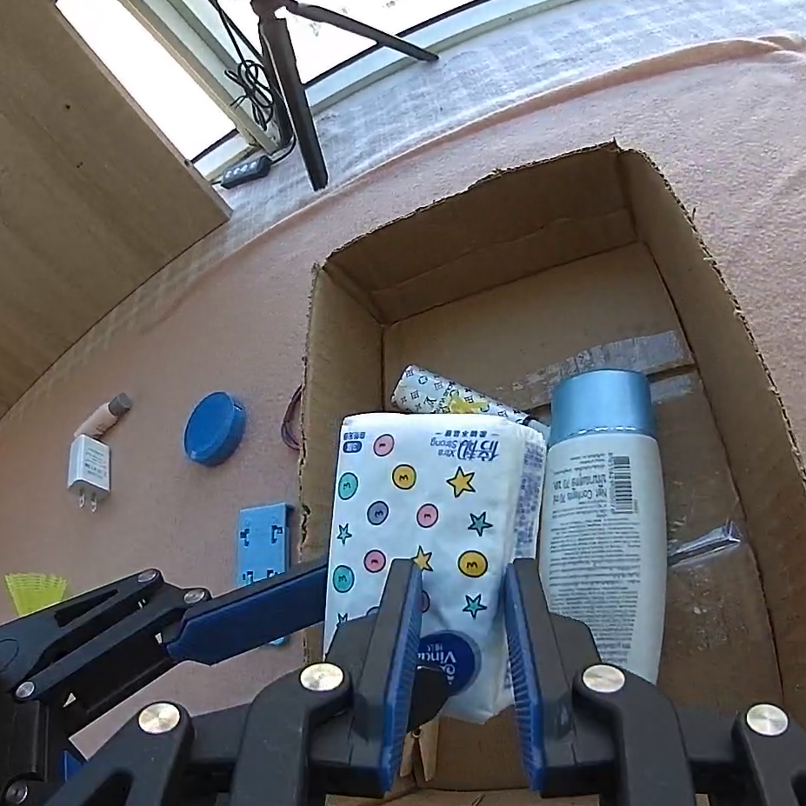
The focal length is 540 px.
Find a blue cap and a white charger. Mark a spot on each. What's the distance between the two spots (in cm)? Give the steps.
Blue cap: at (610, 401), depth ≈ 20.1 cm
White charger: at (89, 463), depth ≈ 36.3 cm
Offset across the image ≈ 36.4 cm
Depth offset = 36.3 - 20.1 = 16.2 cm
Total distance = sqrt(offset across the image^2 + depth offset^2) = sqrt(36.4^2 + 16.2^2) = 39.8 cm
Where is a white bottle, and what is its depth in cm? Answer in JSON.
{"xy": [605, 495], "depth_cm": 18.5}
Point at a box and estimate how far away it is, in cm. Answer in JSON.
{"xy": [571, 263], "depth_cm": 26.5}
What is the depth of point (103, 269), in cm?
46.7
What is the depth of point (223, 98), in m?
0.413
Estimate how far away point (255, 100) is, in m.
0.414
